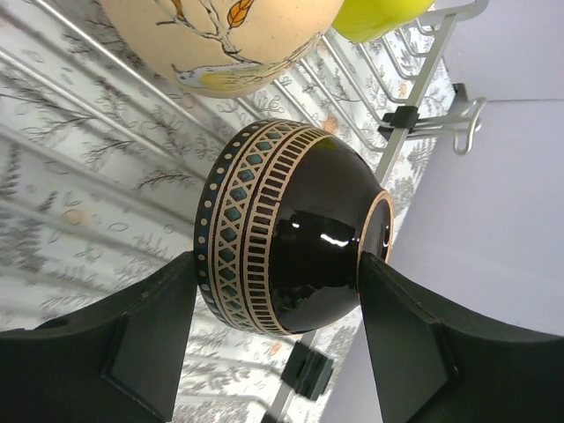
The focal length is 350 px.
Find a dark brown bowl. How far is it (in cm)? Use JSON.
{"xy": [293, 207], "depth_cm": 12.9}
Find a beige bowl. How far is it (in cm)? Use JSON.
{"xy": [222, 48], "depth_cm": 13.2}
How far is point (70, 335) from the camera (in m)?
0.061
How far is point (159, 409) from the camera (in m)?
0.096
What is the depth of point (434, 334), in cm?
7.1
